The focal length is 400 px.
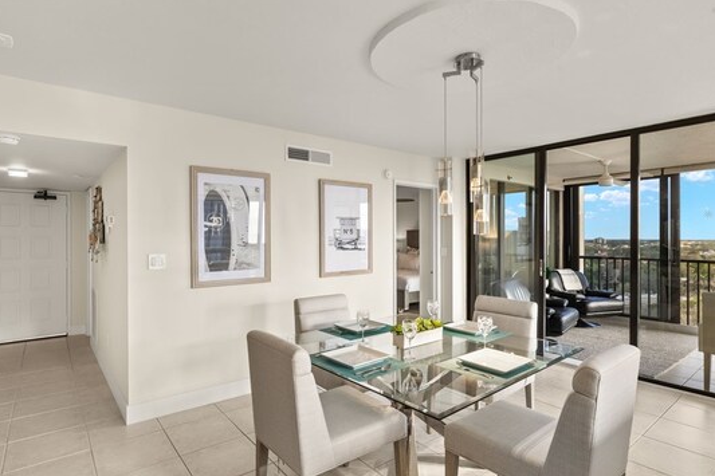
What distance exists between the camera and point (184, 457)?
2512 mm

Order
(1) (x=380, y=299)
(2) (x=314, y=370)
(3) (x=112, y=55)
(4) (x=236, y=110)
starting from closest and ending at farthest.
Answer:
(3) (x=112, y=55) → (2) (x=314, y=370) → (4) (x=236, y=110) → (1) (x=380, y=299)

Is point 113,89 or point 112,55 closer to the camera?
point 112,55

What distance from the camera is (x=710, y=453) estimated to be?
253 centimetres

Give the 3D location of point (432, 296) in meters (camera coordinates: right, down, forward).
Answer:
(1.03, 0.81, 5.41)

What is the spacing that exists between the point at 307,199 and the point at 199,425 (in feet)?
7.19

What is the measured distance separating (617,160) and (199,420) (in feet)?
15.9

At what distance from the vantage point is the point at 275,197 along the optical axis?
375cm

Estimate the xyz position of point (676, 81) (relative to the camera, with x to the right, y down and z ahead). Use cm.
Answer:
(213, -105, 268)

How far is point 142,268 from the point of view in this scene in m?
3.07

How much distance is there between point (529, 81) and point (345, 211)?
2172 millimetres

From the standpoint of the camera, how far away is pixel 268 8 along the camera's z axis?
73.2 inches

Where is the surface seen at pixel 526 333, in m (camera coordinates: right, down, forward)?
(1.22, 0.69, 2.84)

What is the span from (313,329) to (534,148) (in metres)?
3.35

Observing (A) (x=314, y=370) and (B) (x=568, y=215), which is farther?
(B) (x=568, y=215)

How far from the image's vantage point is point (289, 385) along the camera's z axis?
1.66 m

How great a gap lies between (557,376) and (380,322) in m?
2.15

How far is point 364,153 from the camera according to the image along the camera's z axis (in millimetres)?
4449

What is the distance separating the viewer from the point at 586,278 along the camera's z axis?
5946 mm

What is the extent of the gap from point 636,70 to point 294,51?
2.12 metres

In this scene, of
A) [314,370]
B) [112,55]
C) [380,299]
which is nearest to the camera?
[112,55]

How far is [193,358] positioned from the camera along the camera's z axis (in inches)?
129

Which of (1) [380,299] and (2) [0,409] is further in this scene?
(1) [380,299]
